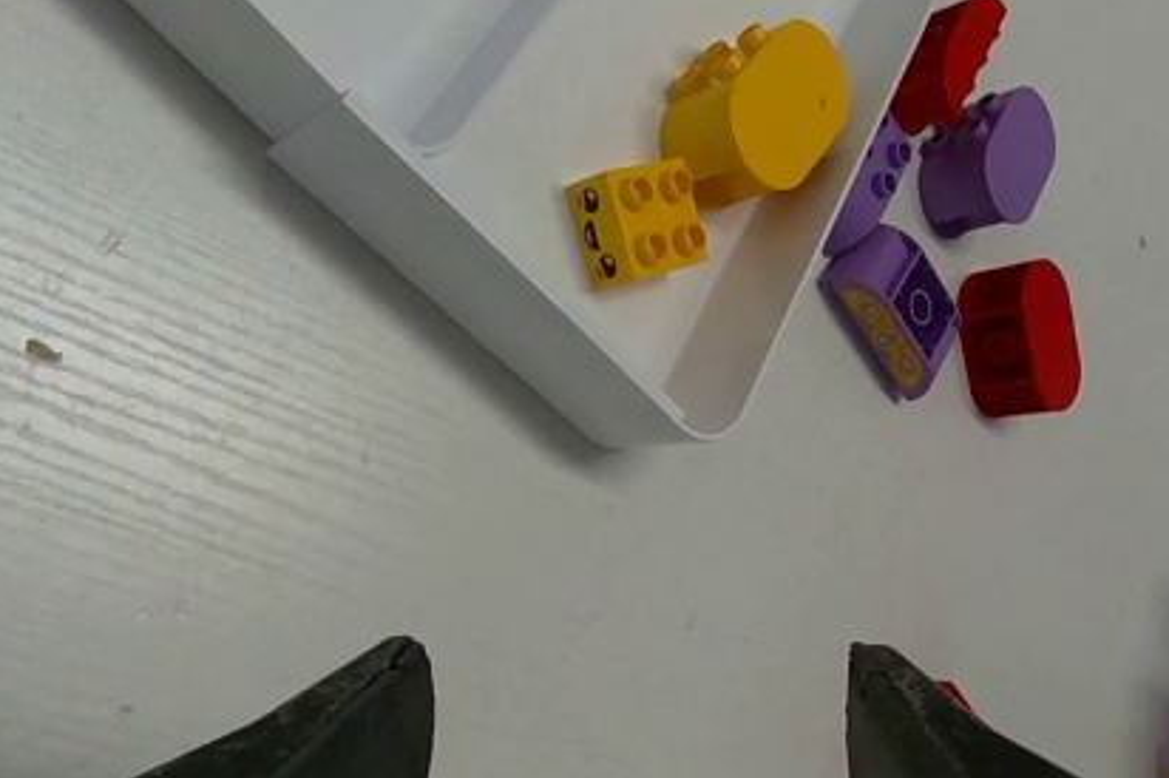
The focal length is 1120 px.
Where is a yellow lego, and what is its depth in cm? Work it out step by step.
Position in the image: (636, 225)
Edges: (580, 237), (695, 208)
Span in the image = √((695 − 580)² + (237 − 208)²) = 119 px
Actual span ≈ 3.6 cm
Distance = focal length × actual span / span in the image = 1120 × 3.6 / 119 = 33.9 cm
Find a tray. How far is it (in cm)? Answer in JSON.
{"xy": [455, 32], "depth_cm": 29.9}
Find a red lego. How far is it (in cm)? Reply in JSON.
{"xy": [946, 63], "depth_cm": 41.1}
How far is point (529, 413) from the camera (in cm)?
32.0
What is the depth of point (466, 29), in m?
0.302
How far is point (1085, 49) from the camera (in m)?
0.545
